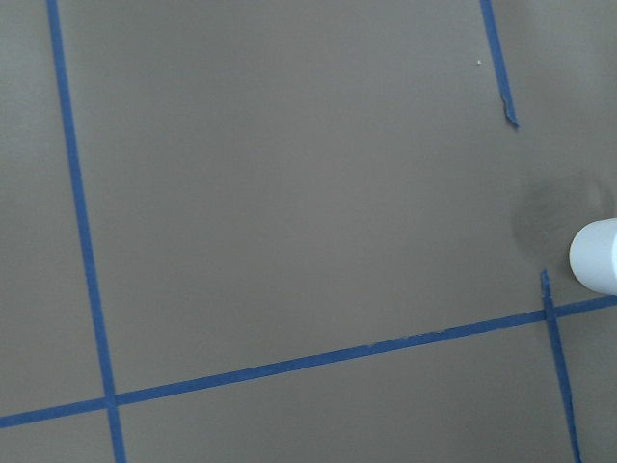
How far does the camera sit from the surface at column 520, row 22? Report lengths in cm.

42.2

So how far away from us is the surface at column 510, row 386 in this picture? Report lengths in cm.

40.5

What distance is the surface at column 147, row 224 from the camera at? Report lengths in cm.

40.8

